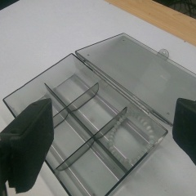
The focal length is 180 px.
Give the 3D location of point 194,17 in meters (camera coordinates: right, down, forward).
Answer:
(0.798, -0.664, 1.470)

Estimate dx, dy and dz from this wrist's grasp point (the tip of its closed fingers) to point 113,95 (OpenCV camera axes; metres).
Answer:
(0.016, -0.011, 0.141)

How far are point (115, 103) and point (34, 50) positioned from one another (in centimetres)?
21.1

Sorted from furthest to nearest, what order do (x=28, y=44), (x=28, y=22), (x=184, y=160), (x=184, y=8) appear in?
1. (x=184, y=8)
2. (x=28, y=22)
3. (x=28, y=44)
4. (x=184, y=160)

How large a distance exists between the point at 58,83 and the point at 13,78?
9.2 cm

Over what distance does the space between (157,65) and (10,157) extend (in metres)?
0.289

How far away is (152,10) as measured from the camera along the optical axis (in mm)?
422

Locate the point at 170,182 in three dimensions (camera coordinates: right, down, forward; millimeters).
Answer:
(86, 101, 212)

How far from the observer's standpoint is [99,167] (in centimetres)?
22.6

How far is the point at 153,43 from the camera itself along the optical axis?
340 millimetres

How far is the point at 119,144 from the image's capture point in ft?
0.770

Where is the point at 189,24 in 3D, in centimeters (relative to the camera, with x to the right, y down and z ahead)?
(20.0, -15.9, 38.8)

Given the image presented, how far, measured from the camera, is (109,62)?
1.061 feet

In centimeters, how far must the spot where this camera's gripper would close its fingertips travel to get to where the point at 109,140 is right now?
13.7

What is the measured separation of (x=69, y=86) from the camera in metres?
0.299

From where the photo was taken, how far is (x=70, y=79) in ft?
1.008

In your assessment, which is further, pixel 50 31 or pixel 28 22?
pixel 28 22

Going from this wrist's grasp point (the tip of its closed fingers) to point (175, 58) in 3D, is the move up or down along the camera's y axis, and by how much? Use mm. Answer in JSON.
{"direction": "up", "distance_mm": 76}

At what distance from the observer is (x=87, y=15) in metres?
0.410

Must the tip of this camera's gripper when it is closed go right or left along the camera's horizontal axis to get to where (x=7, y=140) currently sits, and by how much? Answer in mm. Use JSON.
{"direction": "left", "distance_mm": 39}

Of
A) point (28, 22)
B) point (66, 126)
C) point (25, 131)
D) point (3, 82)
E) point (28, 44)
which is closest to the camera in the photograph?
point (25, 131)

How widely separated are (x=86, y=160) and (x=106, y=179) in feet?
0.111

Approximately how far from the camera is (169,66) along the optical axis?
305 mm

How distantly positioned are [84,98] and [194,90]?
171 mm

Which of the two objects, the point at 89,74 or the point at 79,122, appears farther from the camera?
the point at 89,74

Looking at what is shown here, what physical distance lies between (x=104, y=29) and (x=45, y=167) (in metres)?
0.289

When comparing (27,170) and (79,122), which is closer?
(27,170)
